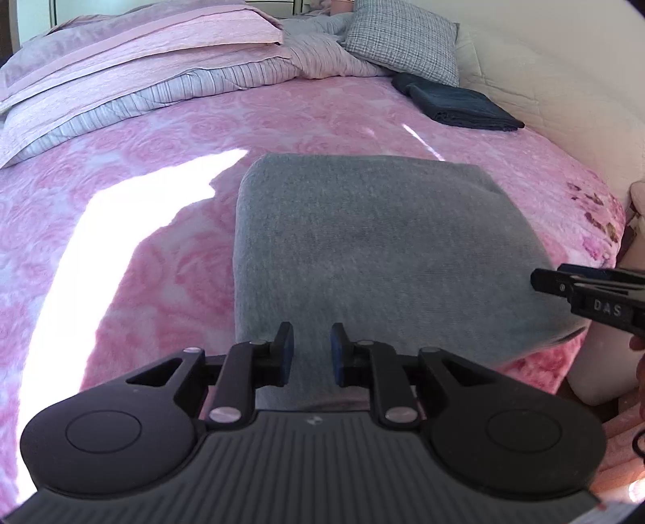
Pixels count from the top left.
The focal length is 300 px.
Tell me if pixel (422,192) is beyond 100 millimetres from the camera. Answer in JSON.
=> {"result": true}
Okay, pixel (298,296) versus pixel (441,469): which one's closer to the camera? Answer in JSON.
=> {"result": "pixel (441,469)"}
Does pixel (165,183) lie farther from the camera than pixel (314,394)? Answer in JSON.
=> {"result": true}
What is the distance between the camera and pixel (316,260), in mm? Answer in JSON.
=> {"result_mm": 220}
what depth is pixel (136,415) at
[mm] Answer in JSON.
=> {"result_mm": 53}
